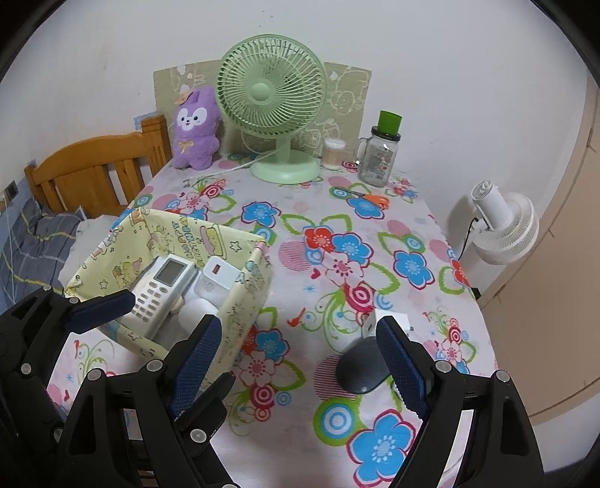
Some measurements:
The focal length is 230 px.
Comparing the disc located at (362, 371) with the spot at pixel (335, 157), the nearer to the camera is the disc located at (362, 371).
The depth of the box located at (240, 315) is 20.1 cm.
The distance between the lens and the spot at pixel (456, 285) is 33.4 cm.
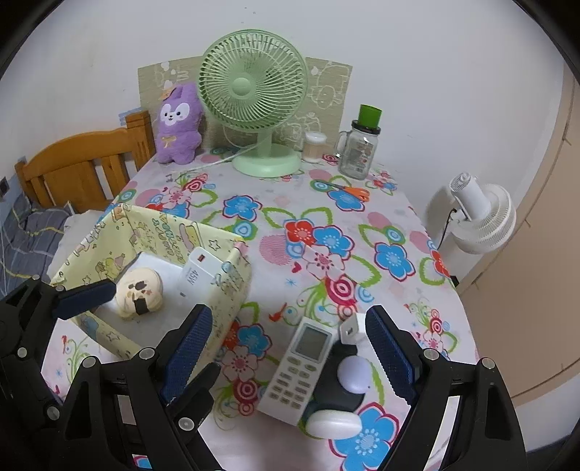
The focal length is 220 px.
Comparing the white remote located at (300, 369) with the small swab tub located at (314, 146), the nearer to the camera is the white remote.
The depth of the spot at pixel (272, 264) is 31.6 cm.
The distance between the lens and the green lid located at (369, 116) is 41.0 cm.
